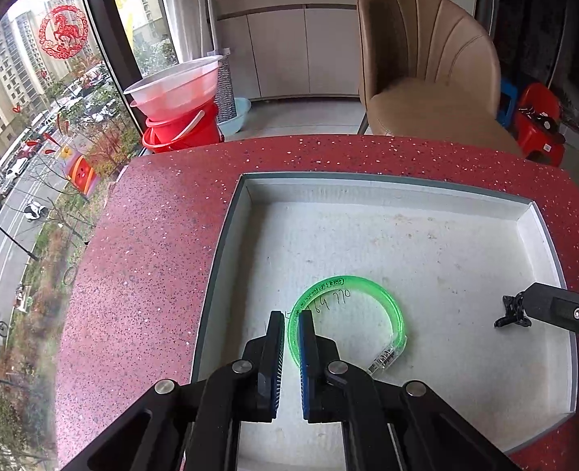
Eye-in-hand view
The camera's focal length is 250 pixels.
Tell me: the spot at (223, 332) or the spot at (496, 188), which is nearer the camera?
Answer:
The spot at (223, 332).
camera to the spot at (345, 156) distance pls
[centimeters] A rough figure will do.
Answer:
26 centimeters.
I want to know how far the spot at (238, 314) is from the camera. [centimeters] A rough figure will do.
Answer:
17 centimeters.
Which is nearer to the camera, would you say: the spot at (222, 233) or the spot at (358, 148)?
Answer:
The spot at (222, 233).
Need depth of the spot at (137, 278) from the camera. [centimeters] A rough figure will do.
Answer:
20 centimeters.
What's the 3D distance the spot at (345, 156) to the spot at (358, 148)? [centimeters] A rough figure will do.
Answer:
2 centimeters.
